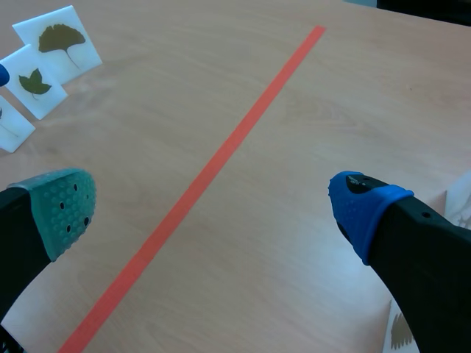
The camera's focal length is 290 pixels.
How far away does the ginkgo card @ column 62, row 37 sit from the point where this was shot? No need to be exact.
45 centimeters

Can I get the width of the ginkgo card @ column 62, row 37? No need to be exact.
8 centimeters

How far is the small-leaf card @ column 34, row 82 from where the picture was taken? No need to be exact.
43 centimeters

